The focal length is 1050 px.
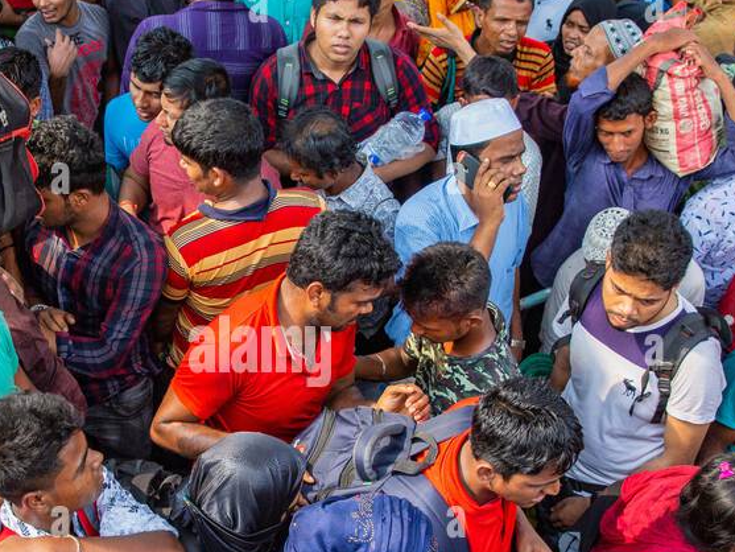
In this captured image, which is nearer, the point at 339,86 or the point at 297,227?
the point at 297,227

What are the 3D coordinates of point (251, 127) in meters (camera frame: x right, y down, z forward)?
(-0.41, -0.51, 3.73)

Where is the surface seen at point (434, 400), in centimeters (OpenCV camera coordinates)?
(23, 45, 375)

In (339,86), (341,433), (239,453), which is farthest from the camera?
(339,86)

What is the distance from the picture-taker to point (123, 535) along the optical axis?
2669 mm

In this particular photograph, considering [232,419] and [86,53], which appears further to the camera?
[86,53]

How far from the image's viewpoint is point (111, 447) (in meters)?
3.89

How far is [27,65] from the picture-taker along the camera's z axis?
14.3ft

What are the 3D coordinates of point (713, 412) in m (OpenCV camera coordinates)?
(1.18, 0.48, 3.73)

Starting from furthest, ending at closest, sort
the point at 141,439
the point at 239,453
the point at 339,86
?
the point at 339,86 → the point at 141,439 → the point at 239,453

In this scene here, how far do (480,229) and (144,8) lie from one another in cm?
272

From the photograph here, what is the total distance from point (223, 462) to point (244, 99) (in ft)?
9.97

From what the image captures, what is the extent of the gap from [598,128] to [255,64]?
1698mm

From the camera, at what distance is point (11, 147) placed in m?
3.35

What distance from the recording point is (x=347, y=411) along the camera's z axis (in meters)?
3.38

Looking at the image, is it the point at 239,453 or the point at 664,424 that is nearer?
the point at 239,453

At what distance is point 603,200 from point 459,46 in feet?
4.21

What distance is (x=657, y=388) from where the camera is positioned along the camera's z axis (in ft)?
12.3

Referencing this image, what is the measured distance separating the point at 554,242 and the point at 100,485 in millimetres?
2892

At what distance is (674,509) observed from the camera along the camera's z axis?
3.26 metres

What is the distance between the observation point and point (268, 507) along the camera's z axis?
2.74 meters

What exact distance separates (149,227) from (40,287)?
562 millimetres

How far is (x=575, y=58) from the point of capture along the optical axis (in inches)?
223
